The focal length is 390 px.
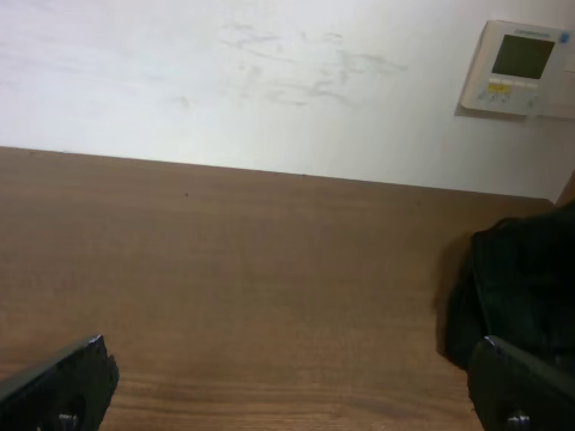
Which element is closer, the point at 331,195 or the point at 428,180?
the point at 331,195

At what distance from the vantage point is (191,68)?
0.54m

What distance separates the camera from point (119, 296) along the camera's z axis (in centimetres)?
33.8

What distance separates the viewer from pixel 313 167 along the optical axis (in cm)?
62.8

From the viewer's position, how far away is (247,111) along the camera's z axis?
1.888 ft

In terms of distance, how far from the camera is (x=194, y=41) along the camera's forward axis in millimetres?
523

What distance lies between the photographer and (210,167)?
1.983 feet

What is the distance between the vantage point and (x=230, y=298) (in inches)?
14.01

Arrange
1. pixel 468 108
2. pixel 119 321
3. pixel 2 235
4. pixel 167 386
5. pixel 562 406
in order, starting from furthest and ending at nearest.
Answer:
1. pixel 468 108
2. pixel 2 235
3. pixel 119 321
4. pixel 167 386
5. pixel 562 406

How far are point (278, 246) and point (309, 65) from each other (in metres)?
0.27

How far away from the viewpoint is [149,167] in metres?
0.57

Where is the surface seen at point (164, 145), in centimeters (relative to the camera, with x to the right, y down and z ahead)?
(-18.7, -10.7, 59.1)

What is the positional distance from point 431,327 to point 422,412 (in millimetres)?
96

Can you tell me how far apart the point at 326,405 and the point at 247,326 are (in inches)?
3.62

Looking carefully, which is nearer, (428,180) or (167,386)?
(167,386)

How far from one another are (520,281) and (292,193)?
0.31m

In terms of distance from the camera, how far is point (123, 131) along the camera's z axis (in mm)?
576

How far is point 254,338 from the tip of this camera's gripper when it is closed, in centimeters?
23.5

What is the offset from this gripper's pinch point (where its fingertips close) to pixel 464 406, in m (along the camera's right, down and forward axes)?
(0.132, 0.109, 0.194)

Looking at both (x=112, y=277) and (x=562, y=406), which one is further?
(x=112, y=277)

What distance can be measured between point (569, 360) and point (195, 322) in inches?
11.63

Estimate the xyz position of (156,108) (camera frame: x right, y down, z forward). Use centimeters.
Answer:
(-19.0, -15.6, 56.3)

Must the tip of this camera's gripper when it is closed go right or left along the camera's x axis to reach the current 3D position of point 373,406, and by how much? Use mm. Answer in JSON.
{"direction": "right", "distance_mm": 61}

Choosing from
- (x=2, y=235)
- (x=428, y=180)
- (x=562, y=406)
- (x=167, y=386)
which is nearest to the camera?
(x=562, y=406)

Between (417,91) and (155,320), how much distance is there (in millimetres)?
483

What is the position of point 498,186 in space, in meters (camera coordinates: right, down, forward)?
(0.369, -0.051, 0.672)

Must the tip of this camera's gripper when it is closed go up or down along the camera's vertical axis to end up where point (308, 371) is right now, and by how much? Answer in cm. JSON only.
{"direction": "down", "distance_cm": 8.5}
